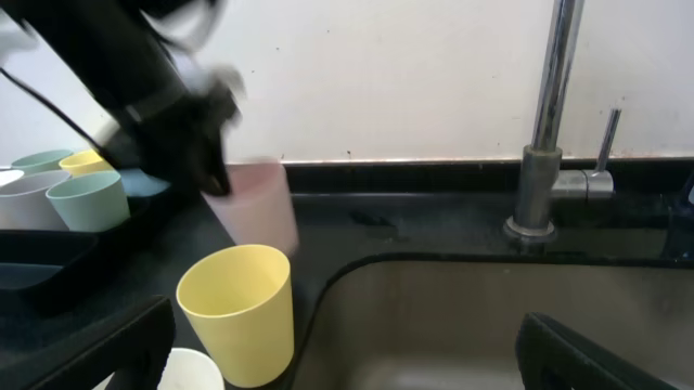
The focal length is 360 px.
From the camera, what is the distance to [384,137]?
0.475 meters

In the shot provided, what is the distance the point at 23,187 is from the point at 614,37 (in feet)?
2.357

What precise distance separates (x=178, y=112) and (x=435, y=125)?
0.310 metres

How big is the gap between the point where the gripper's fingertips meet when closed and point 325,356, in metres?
0.203

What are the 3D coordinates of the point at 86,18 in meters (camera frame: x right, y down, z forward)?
(-0.153, -0.106, 0.208)

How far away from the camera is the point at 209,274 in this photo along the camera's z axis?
0.260 meters

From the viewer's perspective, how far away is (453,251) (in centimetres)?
37.0

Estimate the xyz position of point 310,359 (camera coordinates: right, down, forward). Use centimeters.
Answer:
(-2.7, 12.6, 27.8)

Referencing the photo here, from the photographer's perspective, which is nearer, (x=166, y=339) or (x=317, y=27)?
(x=166, y=339)

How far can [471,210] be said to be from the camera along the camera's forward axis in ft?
1.421

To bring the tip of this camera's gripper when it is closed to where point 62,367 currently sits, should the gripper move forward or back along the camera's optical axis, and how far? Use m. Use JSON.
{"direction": "back", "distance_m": 0.035}

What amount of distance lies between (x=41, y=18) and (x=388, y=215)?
35.4 centimetres

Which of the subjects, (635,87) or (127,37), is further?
(635,87)

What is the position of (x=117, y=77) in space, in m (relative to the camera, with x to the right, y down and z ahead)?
(-0.147, -0.078, 0.228)

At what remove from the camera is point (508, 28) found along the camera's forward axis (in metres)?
0.391

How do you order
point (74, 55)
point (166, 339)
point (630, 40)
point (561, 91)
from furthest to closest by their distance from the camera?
1. point (630, 40)
2. point (561, 91)
3. point (74, 55)
4. point (166, 339)

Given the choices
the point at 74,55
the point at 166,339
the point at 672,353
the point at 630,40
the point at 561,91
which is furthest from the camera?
the point at 630,40

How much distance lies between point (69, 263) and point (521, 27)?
53.0 cm

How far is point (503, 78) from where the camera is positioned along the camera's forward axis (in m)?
0.414

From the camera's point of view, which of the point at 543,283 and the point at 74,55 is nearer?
the point at 74,55

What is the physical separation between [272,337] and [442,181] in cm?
31.6

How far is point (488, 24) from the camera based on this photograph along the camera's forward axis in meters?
0.392

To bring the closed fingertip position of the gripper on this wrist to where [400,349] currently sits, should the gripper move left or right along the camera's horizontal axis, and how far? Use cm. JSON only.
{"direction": "right", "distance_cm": 4.3}

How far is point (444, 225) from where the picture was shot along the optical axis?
1.352 ft

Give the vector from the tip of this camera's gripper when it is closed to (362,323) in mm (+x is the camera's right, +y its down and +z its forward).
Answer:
(14, 72, 204)

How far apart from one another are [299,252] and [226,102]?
18.0 cm

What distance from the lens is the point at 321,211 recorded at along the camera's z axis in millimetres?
471
